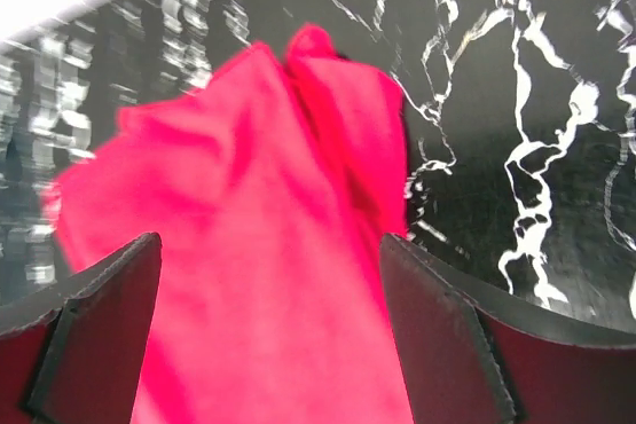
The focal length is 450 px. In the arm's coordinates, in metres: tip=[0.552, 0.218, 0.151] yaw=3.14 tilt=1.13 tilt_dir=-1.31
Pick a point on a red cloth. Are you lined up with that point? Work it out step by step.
Red cloth: pixel (267, 177)
Where the gripper would land if it went straight down: (360, 255)
Offset right in the image ≈ -0.050 m
Offset up in the image ≈ 0.045 m
Image right, in the arm's axes = (cos(yaw), sin(yaw)) = (cos(3.14), sin(3.14)) = (-1.000, 0.002)
Image up, in the arm's axes = (-sin(yaw), cos(yaw)) = (-0.002, -1.000)
Move = offset right * image right + offset up * image up = -0.050 * (-1.000, 0.002) + 0.045 * (-0.002, -1.000) = (0.050, -0.045) m
Goal = tip + move = (0.552, 0.218) + (0.050, -0.045) = (0.602, 0.173) m
Length of the move = sqrt(0.050^2 + (-0.045)^2) = 0.067 m
Lined up (within 0.02 m)? 0.067 >= 0.02, so no
